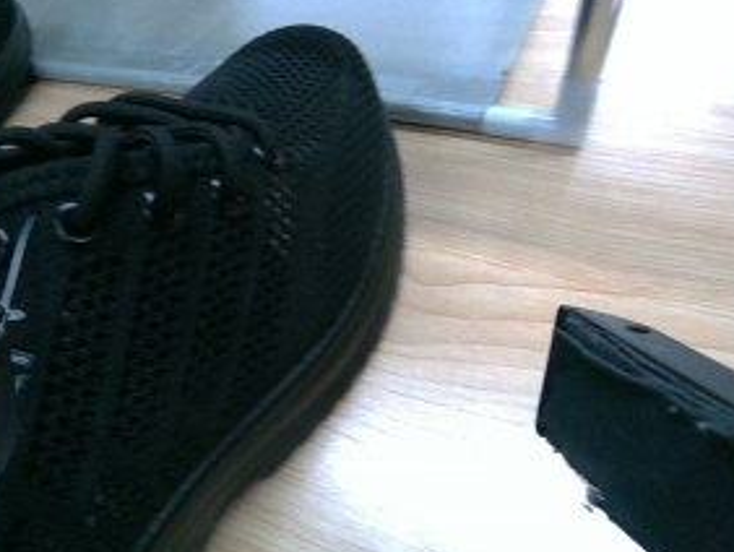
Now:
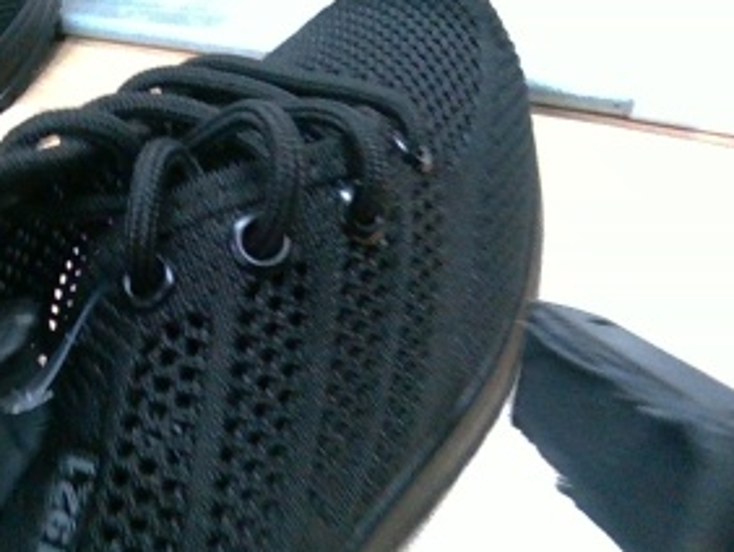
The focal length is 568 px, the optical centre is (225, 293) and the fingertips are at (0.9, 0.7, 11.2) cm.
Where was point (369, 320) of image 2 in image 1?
[231, 270]
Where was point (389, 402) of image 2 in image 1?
[248, 330]
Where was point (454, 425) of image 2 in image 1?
[318, 358]
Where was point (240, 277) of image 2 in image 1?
[145, 234]
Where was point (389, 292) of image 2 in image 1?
[247, 251]
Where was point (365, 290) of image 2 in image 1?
[229, 248]
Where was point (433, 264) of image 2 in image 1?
[286, 234]
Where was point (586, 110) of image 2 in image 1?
[449, 128]
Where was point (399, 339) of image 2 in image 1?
[256, 286]
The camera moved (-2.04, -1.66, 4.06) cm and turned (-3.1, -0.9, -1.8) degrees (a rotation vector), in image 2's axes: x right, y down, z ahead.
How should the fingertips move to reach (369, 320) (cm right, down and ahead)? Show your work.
Same point in image 1: (231, 270)
Lens distortion: small
With the camera's turn undone = (231, 270) rotated by (3.1, 0.9, 1.8) degrees = (241, 239)
Disparity in x = 241 - 369 = -128 px
Pixels from centre = 241 - 225 = 16 px
Depth = (focal length * move right - pixels from centre * move ahead) / disparity = (568 * (-2.04) - 16 * 4.06) / (-128) = (-1158.72 - 64.96) / (-128) = -1223.68 / (-128) = 9.6 cm
Right of the camera = (x - centre x) * depth / focal length = (369 - 225) * 9.6 / 568 = 2.4 cm
Down from the camera = (y - centre y) * depth / focal length = (320 - 293) * 9.6 / 568 = 0.5 cm
From the fingertips = (right, down, depth) - fingertips = (2.4, 0.5, 9.6) - (0.9, 0.7, 11.2) = (1.5, -0.2, -1.6) cm
Between the fingers? yes
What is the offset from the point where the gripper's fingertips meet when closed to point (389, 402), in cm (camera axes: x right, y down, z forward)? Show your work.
Same point in image 1: (248, 330)
Lens distortion: small
With the camera's turn undone = (248, 330) rotated by (3.1, 0.9, 1.8) degrees = (256, 300)
Disparity in x = 256 - 389 = -133 px
Pixels from centre = 256 - 225 = 31 px
Depth = (focal length * move right - pixels from centre * move ahead) / disparity = (568 * (-2.04) - 31 * 4.06) / (-133) = (-1158.72 - 125.86) / (-133) = -1284.58 / (-133) = 9.7 cm
Right of the camera = (x - centre x) * depth / focal length = (389 - 225) * 9.7 / 568 = 2.8 cm
Down from the camera = (y - centre y) * depth / focal length = (402 - 293) * 9.7 / 568 = 1.9 cm
From the fingertips = (right, down, depth) - fingertips = (2.8, 1.9, 9.7) - (0.9, 0.7, 11.2) = (1.9, 1.2, -1.5) cm
Between the fingers? yes
